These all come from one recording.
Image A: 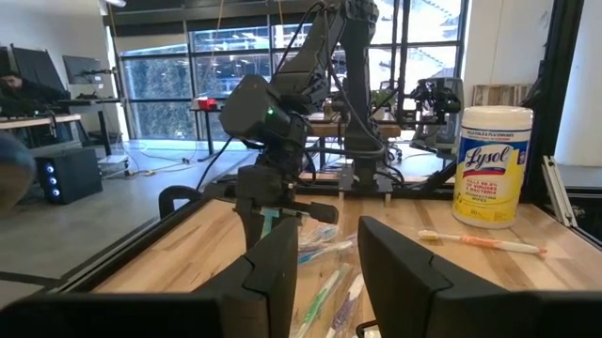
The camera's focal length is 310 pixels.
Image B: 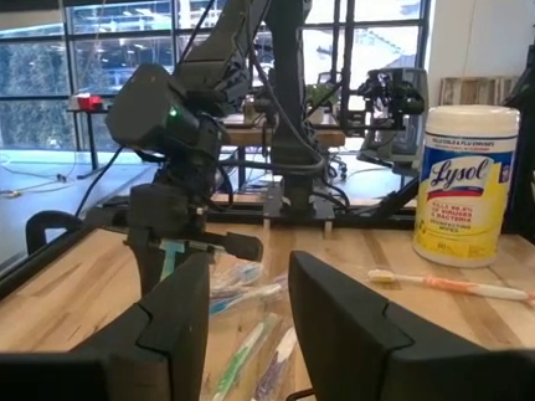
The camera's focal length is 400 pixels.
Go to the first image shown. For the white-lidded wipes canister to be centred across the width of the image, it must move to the left.
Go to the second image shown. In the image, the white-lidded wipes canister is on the right.
